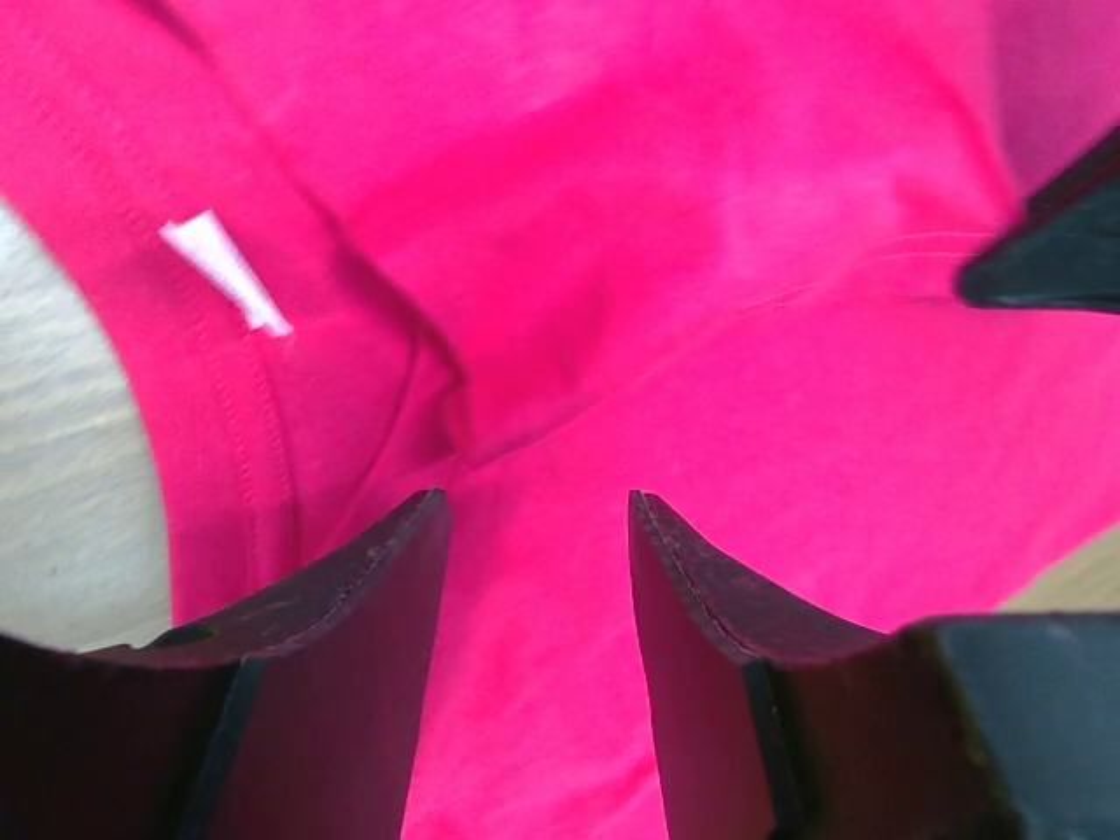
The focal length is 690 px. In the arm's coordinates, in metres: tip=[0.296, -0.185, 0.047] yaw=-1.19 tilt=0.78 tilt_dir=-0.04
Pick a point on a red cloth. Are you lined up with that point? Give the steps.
Red cloth: pixel (585, 252)
Going straight down, the gripper lands at: (495, 470)
Gap right in the picture ≈ 0.022 m
Gap up in the picture ≈ 0.056 m
Picture right, in the arm's axes = (cos(yaw), sin(yaw)) = (cos(-1.19), sin(-1.19)) = (0.372, -0.928)
Picture up, in the arm's axes = (-sin(yaw), cos(yaw)) = (0.928, 0.372)
Move = gap right × picture right + gap up × picture up = 0.022 × (0.372, -0.928) + 0.056 × (0.928, 0.372) = (0.060, 0.000) m
Goal = tip + move = (0.296, -0.185) + (0.060, 0.000) = (0.356, -0.185) m
Distance to move = √(0.060² + 0.000²) = 0.060 m
Lined up (within 0.02 m)? 0.060 ≥ 0.02, so no
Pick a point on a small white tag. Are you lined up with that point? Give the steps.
Small white tag: pixel (200, 240)
Going straight down, the gripper lands at: (495, 470)
Gap right in the picture ≈ -0.063 m
Gap up in the picture ≈ 0.057 m
Picture right, in the arm's axes = (cos(yaw), sin(yaw)) = (cos(-1.19), sin(-1.19)) = (0.372, -0.928)
Picture up, in the arm's axes = (-sin(yaw), cos(yaw)) = (0.928, 0.372)
Move = gap right × picture right + gap up × picture up = -0.063 × (0.372, -0.928) + 0.057 × (0.928, 0.372) = (0.029, 0.080) m
Goal = tip + move = (0.296, -0.185) + (0.029, 0.080) = (0.325, -0.105) m
Distance to move = √(0.029² + 0.080²) = 0.085 m
Lined up (within 0.02 m)? 0.085 ≥ 0.02, so no
